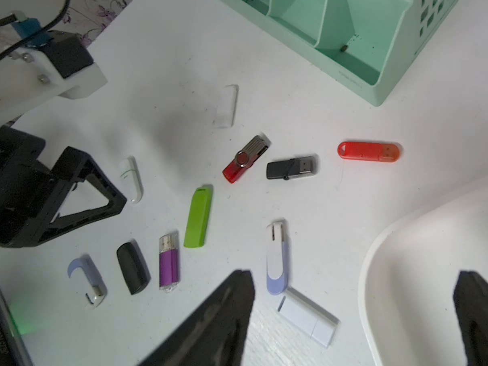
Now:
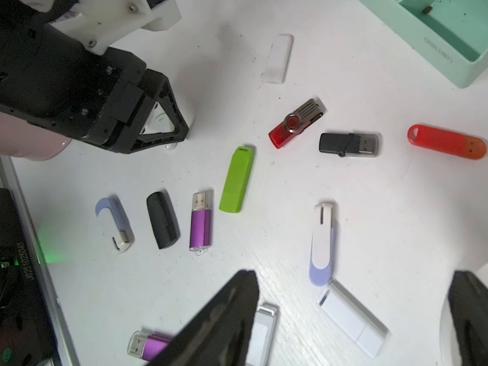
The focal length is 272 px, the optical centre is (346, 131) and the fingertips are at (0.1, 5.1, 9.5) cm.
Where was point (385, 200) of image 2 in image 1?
[325, 209]
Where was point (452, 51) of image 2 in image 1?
[358, 79]
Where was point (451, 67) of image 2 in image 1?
[363, 91]
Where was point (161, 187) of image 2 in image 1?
[130, 238]
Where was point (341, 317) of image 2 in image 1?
[297, 318]
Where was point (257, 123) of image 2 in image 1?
[212, 164]
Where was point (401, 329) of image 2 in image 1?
[348, 317]
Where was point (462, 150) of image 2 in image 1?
[381, 155]
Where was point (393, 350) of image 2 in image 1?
[343, 336]
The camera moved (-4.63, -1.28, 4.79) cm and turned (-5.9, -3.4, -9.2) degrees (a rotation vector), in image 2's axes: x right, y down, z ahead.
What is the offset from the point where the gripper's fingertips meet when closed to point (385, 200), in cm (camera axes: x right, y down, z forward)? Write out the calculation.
Same point in image 1: (325, 209)
Lens distortion: small
Without the rotation = (325, 209) rotated by (5.9, 3.4, 9.2) degrees = (332, 176)
Parallax in x = 332 - 385 = -53 px
Pixels from centre = 332 - 346 = -14 px
Depth = (focal length * move right - pixels from centre * move ahead) / parallax = (272 * (-4.63) - (-14) * 4.79) / (-53) = (-1259.36 - (-67.06)) / (-53) = -1192.3 / (-53) = 22.5 cm
Right of the camera ≈ 3.2 cm
Down from the camera ≈ 5.3 cm
Offset = (right, down, depth) - fingertips = (3.2, 5.3, 22.5) - (0.1, 5.1, 9.5) = (3.1, 0.2, 13.0) cm
Between the fingers? no
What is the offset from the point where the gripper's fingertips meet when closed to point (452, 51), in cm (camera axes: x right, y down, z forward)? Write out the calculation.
Same point in image 1: (358, 79)
Lens distortion: small
Without the rotation = (358, 79) rotated by (5.9, 3.4, 9.2) degrees = (385, 53)
Parallax in x = 385 - 452 = -67 px
Pixels from centre = 385 - 346 = 39 px
Depth = (focal length * move right - pixels from centre * move ahead) / parallax = (272 * (-4.63) - 39 * 4.79) / (-67) = (-1259.36 - 186.81) / (-67) = -1446.17 / (-67) = 21.6 cm
Right of the camera ≈ 8.4 cm
Down from the camera ≈ -5.9 cm
Offset = (right, down, depth) - fingertips = (8.4, -5.9, 21.6) - (0.1, 5.1, 9.5) = (8.3, -11.0, 12.1) cm
Between the fingers? no
